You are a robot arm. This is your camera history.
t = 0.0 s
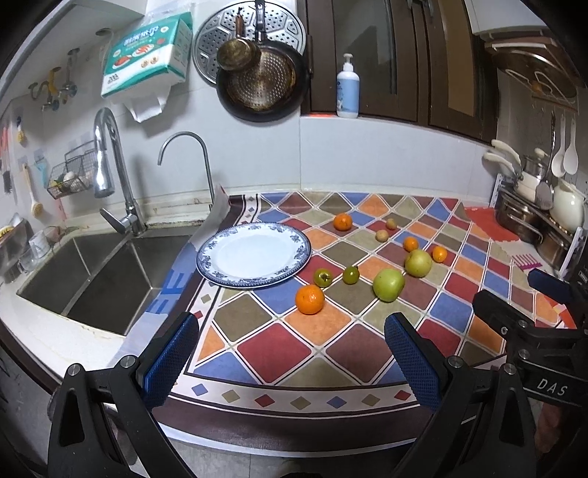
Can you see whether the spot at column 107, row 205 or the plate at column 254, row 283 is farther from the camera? the spot at column 107, row 205
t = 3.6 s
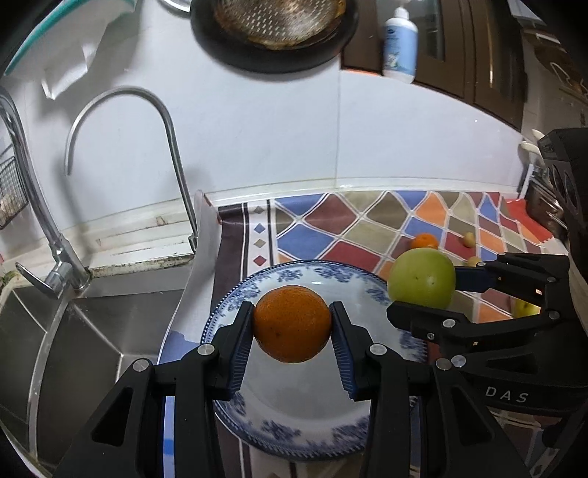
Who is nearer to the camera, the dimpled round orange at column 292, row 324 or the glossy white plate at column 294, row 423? the dimpled round orange
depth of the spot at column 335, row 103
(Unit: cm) around 28.5 centimetres
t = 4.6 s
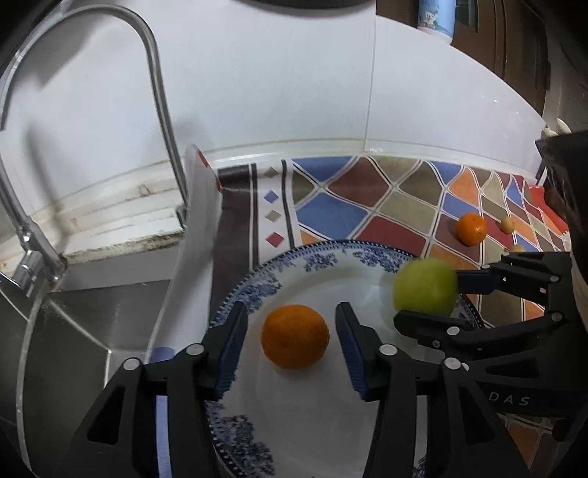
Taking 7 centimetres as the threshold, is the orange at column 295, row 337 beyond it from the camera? yep
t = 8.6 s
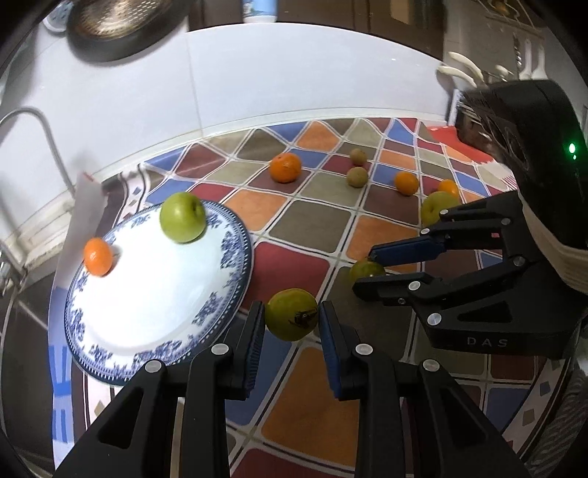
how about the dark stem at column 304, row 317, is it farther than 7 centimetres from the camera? yep
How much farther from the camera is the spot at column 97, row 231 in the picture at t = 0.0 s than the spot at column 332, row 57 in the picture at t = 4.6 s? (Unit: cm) 42.5 centimetres
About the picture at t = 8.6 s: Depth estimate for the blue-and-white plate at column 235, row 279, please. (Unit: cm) around 16.6 centimetres
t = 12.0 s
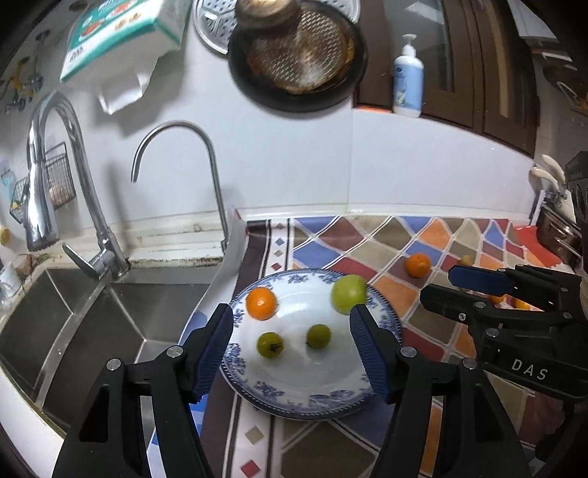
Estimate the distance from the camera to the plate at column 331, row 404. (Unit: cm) around 17.1 centimetres
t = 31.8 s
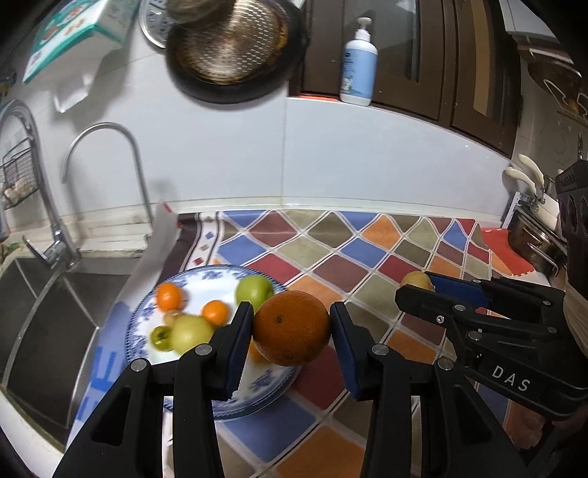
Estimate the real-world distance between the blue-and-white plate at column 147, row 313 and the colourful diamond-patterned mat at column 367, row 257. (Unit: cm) around 35.6 centimetres
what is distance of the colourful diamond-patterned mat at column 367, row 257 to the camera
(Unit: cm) around 38.0 centimetres
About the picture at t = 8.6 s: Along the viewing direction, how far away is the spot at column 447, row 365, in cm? around 11.8 centimetres
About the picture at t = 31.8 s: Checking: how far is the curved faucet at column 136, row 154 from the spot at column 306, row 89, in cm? around 32.7 centimetres
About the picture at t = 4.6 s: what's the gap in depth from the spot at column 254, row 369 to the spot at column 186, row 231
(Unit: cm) around 2.6 centimetres
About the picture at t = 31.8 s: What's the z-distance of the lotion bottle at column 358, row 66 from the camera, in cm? around 28.4 centimetres
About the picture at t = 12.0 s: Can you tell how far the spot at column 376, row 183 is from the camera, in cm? around 41.2 centimetres
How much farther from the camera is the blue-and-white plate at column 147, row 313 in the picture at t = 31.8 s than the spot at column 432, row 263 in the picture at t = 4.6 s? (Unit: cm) 10.7 centimetres
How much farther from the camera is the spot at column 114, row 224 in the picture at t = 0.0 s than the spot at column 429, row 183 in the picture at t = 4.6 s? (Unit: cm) 18.6 centimetres
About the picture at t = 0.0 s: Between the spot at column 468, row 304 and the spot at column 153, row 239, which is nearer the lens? the spot at column 468, row 304
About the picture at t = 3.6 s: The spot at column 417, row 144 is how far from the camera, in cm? around 34.5 centimetres
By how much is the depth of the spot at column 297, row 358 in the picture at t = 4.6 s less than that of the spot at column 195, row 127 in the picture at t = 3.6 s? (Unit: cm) 17.4 centimetres
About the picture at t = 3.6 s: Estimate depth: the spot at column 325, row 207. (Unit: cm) around 36.0 centimetres
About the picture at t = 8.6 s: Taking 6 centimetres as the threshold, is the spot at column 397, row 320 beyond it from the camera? yep
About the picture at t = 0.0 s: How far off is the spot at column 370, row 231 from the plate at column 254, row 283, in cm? around 30.2 centimetres
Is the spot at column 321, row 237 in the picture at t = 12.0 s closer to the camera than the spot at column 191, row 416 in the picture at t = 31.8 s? nope
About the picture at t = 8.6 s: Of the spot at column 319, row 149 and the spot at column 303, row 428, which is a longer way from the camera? the spot at column 319, row 149
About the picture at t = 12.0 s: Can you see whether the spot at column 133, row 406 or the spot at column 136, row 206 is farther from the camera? the spot at column 136, row 206
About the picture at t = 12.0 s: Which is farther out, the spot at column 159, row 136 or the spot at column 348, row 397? the spot at column 159, row 136
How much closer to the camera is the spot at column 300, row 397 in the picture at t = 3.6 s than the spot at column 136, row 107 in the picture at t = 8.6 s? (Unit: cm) 8.6 centimetres
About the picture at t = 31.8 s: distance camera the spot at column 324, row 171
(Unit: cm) around 39.8 centimetres
